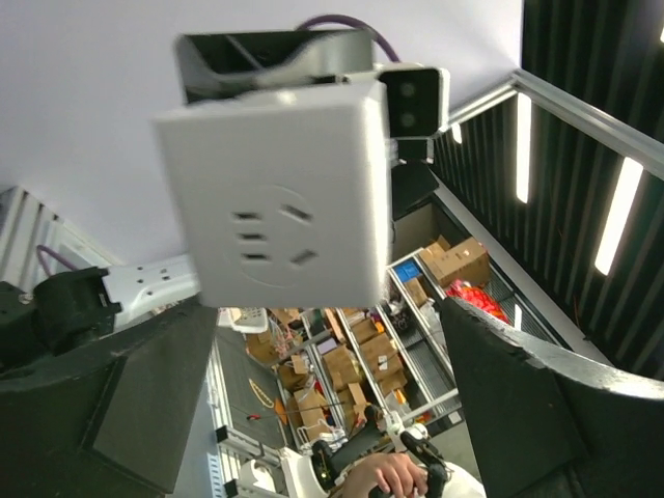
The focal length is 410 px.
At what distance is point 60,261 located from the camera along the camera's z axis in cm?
65.1

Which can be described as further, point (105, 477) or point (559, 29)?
point (559, 29)

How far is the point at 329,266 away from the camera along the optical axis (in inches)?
4.60

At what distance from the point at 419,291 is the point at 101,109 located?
3.862 m

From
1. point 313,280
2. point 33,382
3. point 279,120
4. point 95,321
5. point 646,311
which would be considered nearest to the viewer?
point 33,382

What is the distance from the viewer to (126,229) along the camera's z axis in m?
0.788

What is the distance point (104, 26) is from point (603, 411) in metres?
0.691

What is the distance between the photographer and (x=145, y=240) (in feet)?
2.701

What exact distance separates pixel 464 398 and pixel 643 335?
399.2 centimetres

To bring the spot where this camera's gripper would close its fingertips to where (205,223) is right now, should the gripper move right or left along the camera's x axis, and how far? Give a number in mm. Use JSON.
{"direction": "left", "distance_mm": 35}

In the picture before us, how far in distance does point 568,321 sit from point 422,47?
3902mm

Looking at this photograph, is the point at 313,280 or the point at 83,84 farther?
the point at 83,84

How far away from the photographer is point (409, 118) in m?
0.259

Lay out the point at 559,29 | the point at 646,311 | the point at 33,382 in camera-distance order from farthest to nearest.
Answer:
1. the point at 646,311
2. the point at 559,29
3. the point at 33,382

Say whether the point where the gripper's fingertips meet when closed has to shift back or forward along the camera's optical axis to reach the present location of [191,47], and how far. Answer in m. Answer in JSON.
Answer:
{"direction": "forward", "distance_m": 0.029}

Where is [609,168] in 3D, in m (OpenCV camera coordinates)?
(1.806, -0.551, 2.619)

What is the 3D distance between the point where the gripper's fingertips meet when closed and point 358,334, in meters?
4.109

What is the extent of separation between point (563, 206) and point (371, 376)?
88.54 inches

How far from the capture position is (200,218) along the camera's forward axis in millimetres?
115

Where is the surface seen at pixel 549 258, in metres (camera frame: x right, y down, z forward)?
(2.018, 0.056, 3.758)

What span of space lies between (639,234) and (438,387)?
6.738 feet

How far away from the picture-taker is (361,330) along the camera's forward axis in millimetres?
4181

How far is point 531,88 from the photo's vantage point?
815 millimetres

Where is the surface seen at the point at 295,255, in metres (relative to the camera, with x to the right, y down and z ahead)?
(-0.011, 0.001, 0.117)

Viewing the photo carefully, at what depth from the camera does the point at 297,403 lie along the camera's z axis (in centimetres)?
380.7

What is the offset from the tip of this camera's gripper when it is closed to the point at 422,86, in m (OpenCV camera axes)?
(0.057, -0.122, 0.100)
